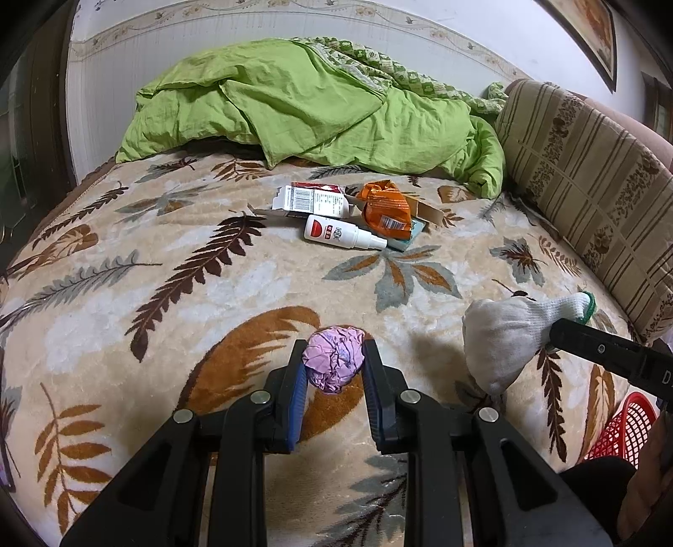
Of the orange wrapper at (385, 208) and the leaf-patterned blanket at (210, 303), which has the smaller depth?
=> The leaf-patterned blanket.
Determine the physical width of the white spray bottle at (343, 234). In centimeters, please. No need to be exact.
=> Approximately 3cm.
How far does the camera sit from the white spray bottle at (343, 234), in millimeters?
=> Approximately 293mm.
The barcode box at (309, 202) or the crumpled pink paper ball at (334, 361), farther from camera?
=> The barcode box.
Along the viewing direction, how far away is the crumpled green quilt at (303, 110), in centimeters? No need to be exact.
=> Approximately 44cm.
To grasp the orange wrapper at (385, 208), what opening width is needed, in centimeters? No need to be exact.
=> Approximately 6cm.
